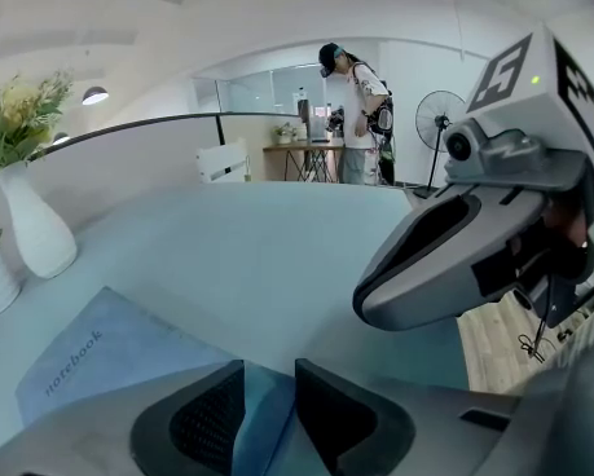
Estimate the true distance between pixel (189, 100) and pixel (132, 298). Round it.
Answer: 467 centimeters
Estimate the true distance between pixel (198, 329) and pixel (133, 217). Round it.
Answer: 38 centimeters
Estimate the true distance between pixel (95, 335) and pixel (425, 300). Round it.
Answer: 22 centimeters
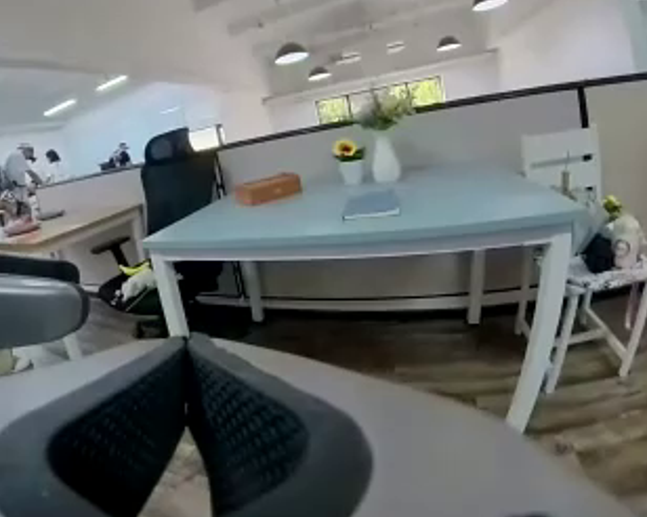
Estimate the true distance between pixel (448, 22) and pixel (450, 194). Round it.
Answer: 647 centimeters
Estimate the true distance between pixel (110, 429) and pixel (356, 316). Round it.
Answer: 177 centimeters
Estimate the true distance between pixel (221, 53) and pixel (103, 59). Round it.
Answer: 285 centimeters
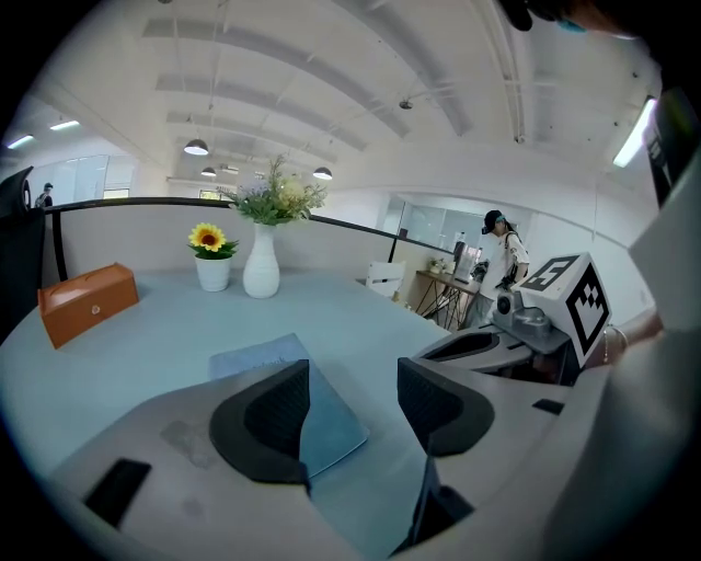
Estimate the true distance between pixel (415, 184) and pixel (266, 371). Round it.
Answer: 422 centimeters
Estimate the true distance between pixel (449, 232) and pixel (446, 201). Round it.
Answer: 84 centimeters
Estimate the true distance between pixel (342, 150) and pixel (246, 212). Round it.
Answer: 539 centimeters
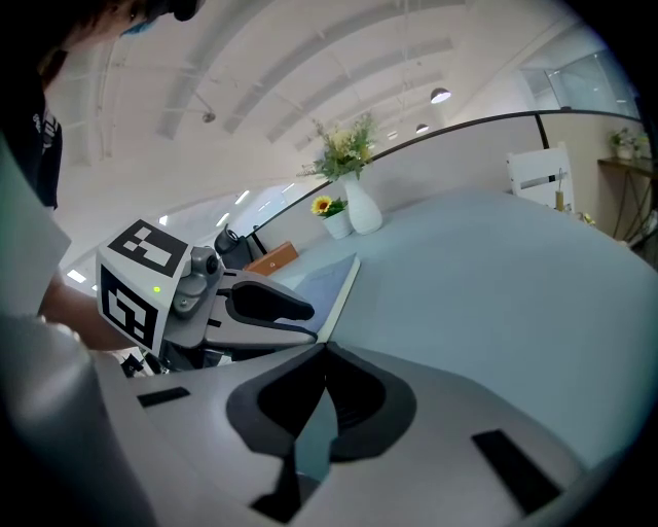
Estimate the true distance between pixel (306, 148) and pixel (445, 309). Round it.
Answer: 558 centimeters
Estimate the true distance between pixel (248, 323) and pixel (332, 291). Round it.
Answer: 14 centimeters
Estimate the true distance between pixel (451, 293) and pixel (290, 245). Round it.
Answer: 62 centimeters
